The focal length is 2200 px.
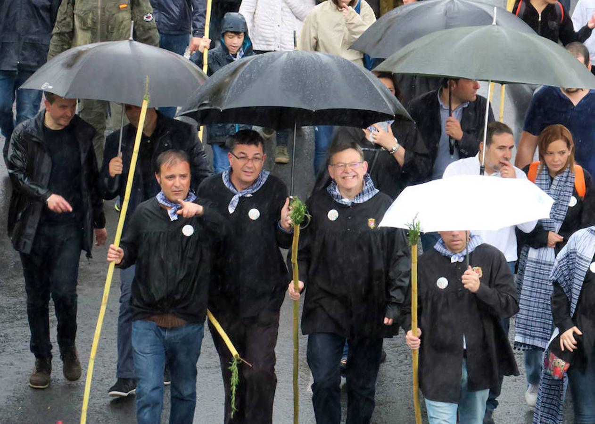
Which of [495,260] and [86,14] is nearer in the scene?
[495,260]

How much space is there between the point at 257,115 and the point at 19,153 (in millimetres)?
1934

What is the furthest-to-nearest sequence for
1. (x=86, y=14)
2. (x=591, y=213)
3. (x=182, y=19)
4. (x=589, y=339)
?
(x=182, y=19) → (x=86, y=14) → (x=591, y=213) → (x=589, y=339)

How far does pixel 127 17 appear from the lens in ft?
65.5

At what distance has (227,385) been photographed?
1376cm

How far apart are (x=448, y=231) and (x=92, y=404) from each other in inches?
141

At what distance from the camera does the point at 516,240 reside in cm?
1514

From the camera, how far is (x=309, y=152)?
25.2m

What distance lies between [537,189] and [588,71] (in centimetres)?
233

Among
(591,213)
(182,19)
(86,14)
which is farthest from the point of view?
(182,19)

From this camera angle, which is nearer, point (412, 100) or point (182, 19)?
point (412, 100)

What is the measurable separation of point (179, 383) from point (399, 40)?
4344mm

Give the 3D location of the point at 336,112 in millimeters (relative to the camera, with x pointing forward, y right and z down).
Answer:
(13922, 249, -628)

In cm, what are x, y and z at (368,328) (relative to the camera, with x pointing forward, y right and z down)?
(1314, 43, 69)

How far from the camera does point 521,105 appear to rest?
1014 inches

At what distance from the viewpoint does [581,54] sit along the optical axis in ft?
56.7

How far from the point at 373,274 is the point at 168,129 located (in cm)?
236

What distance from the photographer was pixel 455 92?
15.9m

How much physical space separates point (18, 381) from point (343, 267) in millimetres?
3442

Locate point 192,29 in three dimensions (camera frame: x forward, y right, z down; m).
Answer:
(23.39, -1.12, -1.94)

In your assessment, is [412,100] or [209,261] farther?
[412,100]

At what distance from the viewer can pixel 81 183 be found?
49.4 feet

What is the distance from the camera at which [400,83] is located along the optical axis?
1809 centimetres
